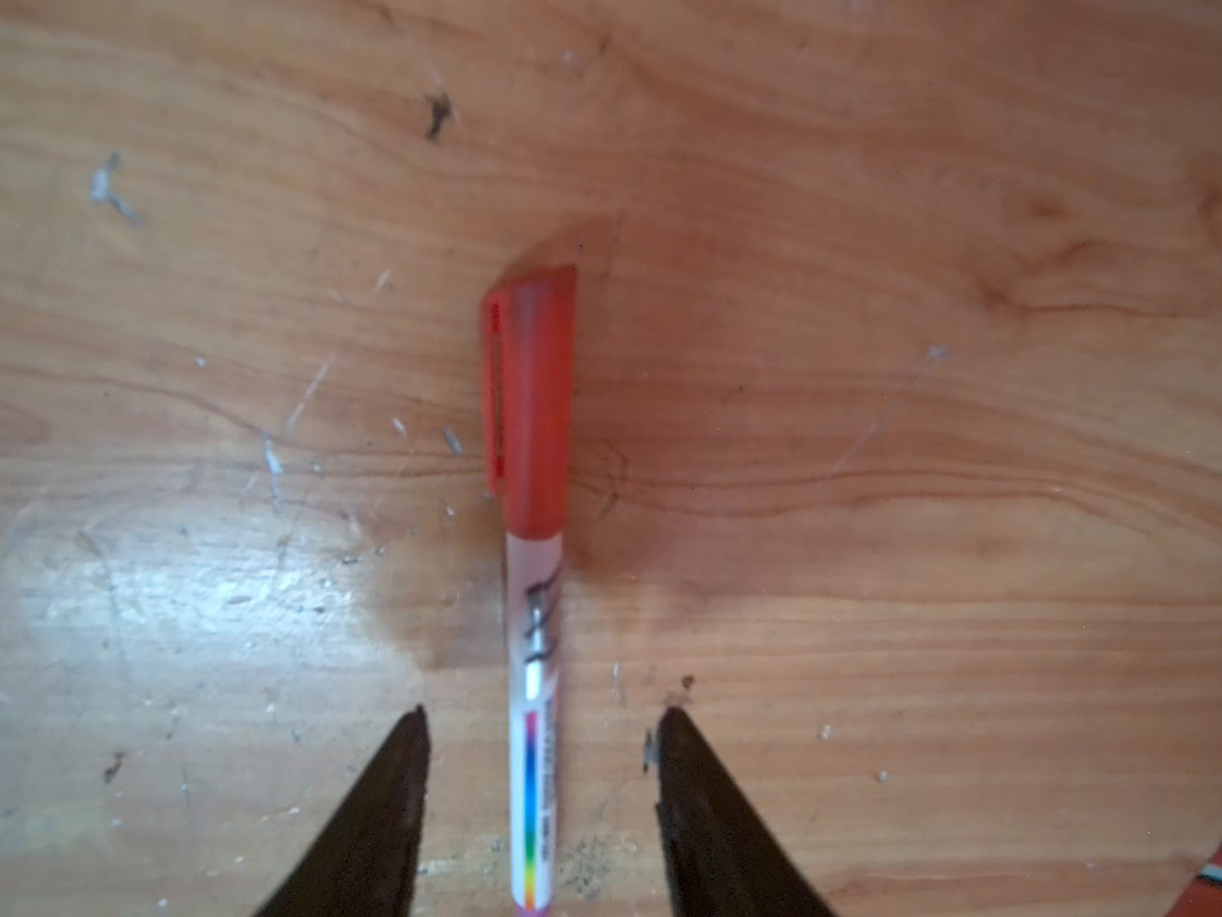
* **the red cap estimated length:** 0.042 metres
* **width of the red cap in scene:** 0.015 metres
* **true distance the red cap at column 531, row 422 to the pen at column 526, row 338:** 0.013 metres
